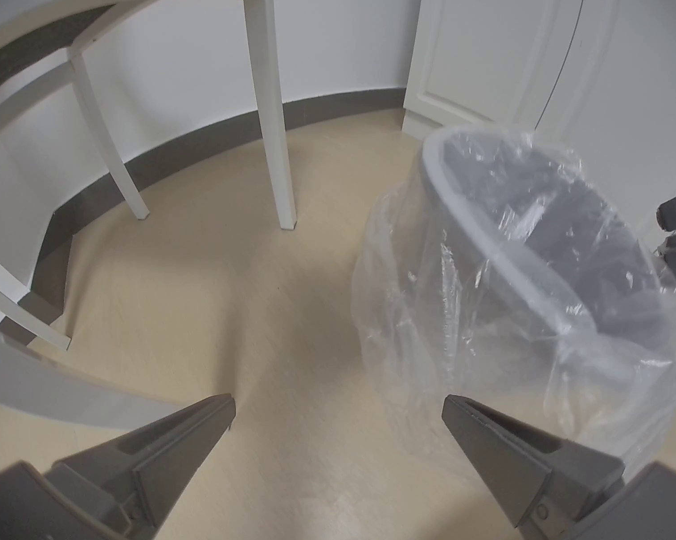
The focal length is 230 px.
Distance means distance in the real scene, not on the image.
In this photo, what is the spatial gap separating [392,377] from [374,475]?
123 mm

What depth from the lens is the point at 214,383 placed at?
0.841 feet

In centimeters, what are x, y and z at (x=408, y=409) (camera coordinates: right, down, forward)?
(8.8, 17.3, 25.0)

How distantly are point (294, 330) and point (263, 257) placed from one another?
143 mm

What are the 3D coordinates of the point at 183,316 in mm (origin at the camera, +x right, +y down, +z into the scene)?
(-237, 69, 309)

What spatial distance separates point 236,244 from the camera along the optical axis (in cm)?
39.5

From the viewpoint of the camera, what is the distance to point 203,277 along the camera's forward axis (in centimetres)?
35.2

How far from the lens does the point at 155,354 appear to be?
0.884 feet

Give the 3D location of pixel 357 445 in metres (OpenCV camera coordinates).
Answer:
(0.023, 0.205, 0.224)

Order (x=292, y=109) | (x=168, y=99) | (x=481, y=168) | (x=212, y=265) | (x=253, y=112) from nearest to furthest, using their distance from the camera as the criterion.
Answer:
(x=481, y=168)
(x=212, y=265)
(x=168, y=99)
(x=253, y=112)
(x=292, y=109)

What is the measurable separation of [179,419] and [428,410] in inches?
11.12

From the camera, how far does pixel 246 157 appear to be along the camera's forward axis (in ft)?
1.913

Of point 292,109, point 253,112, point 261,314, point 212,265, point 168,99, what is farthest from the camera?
point 292,109

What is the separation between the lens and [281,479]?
196 millimetres

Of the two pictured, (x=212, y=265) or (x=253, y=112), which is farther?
(x=253, y=112)

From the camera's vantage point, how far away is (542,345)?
0.069 m

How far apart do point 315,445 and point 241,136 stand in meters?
0.762

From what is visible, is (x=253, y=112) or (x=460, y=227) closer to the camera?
(x=460, y=227)

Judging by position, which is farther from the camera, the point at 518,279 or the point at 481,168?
the point at 481,168

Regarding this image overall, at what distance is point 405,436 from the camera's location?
230 mm

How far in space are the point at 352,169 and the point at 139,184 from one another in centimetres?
58.0

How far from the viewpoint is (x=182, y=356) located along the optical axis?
0.894 feet

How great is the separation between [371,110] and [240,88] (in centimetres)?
52.9
